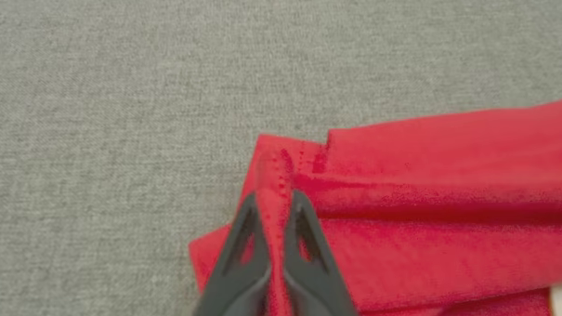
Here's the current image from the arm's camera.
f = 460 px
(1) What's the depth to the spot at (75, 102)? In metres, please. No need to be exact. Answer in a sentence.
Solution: Along the camera's viewing axis, the spot at (75, 102) is 0.16 m out.
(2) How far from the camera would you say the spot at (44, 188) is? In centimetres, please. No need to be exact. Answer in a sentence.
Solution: From the lens, the spot at (44, 188) is about 14 cm away.
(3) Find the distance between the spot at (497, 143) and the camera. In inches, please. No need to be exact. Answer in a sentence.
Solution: From where the picture was taken, the spot at (497, 143) is about 5 in away.
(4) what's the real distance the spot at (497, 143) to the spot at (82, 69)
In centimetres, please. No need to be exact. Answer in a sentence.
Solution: The actual distance between the spot at (497, 143) and the spot at (82, 69) is close to 15 cm.
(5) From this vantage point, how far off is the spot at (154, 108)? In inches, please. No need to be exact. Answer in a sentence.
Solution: The distance from the camera to the spot at (154, 108) is 6 in.
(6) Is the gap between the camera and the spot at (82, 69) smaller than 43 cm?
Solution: yes
